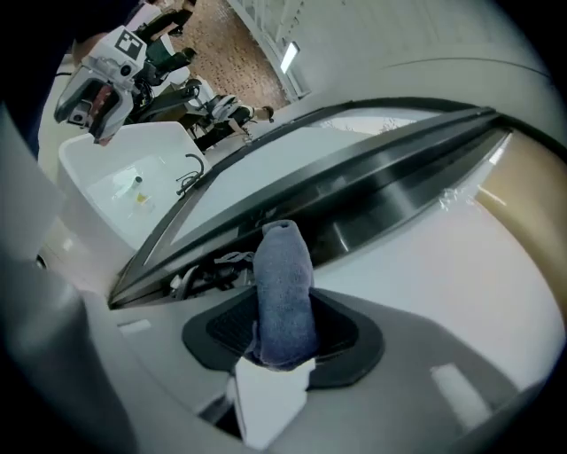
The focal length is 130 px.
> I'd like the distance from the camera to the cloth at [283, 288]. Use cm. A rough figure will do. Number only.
9
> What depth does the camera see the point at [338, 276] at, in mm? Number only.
151
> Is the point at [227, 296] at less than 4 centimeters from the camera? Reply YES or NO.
NO
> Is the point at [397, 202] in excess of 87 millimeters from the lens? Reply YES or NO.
YES
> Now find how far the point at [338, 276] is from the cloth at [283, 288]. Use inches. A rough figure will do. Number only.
4
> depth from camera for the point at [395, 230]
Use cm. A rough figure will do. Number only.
15
